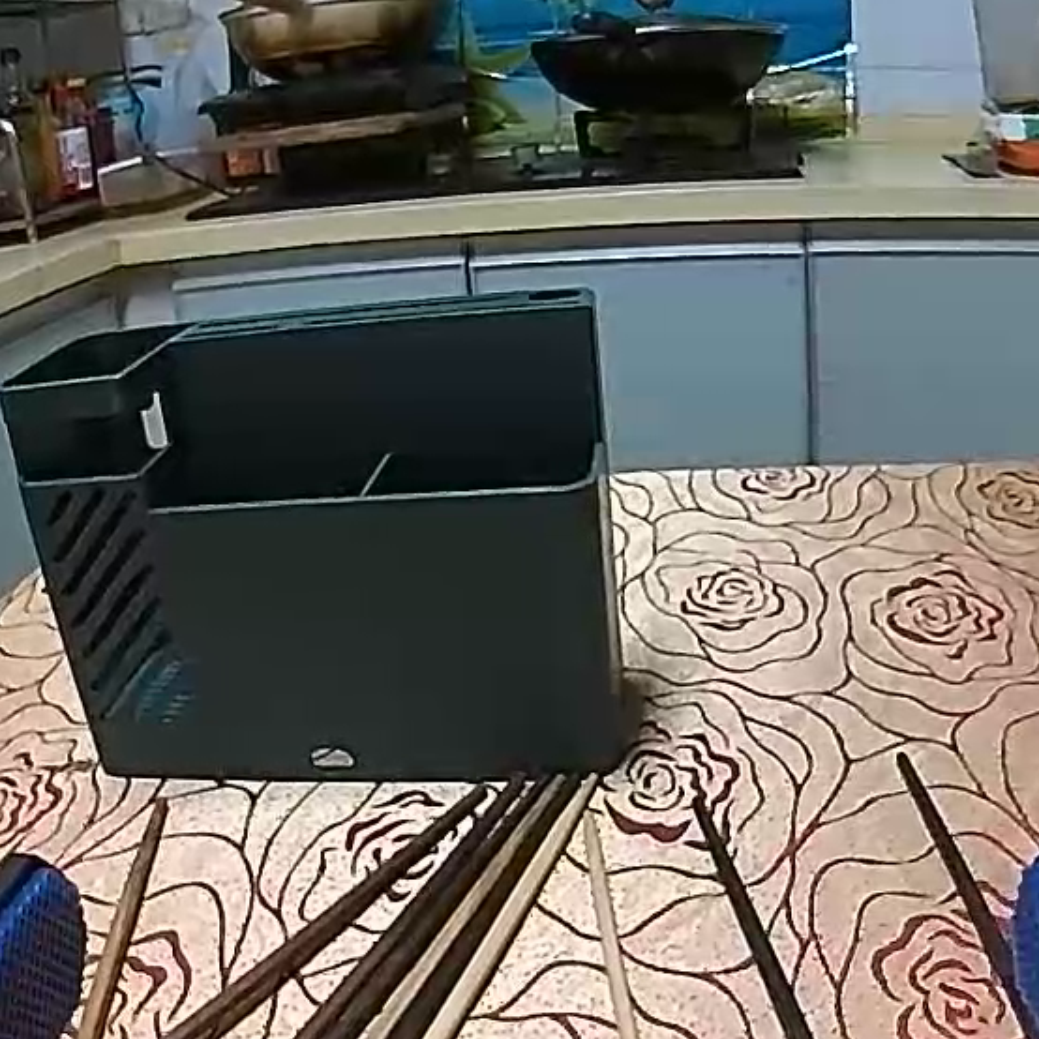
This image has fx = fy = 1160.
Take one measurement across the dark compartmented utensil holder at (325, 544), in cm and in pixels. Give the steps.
True size ≈ 17.0 cm
Edges: (294, 316), (330, 776)
Size in pixels = √((330 − 294)² + (776 − 316)²) = 461 px
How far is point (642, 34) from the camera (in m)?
1.219
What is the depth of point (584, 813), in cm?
39.5
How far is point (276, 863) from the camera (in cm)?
38.2
